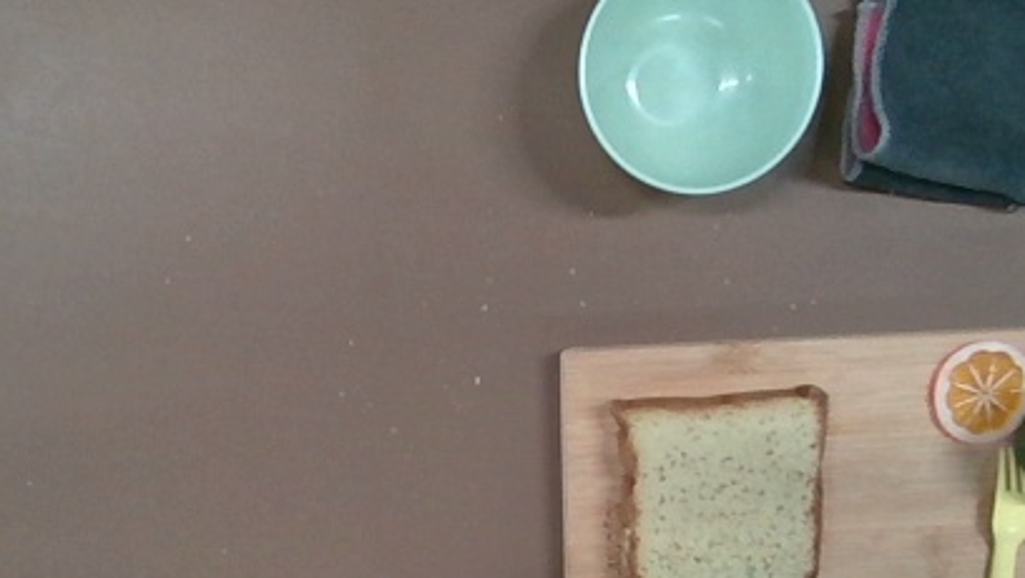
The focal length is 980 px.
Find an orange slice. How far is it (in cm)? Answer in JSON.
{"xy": [986, 378], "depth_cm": 53.2}
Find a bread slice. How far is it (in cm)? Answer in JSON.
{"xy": [717, 471], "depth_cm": 52.9}
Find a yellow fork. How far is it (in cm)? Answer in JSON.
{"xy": [1013, 521], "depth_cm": 54.1}
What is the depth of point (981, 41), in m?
0.505
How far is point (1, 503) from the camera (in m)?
0.562
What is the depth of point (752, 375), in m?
0.540
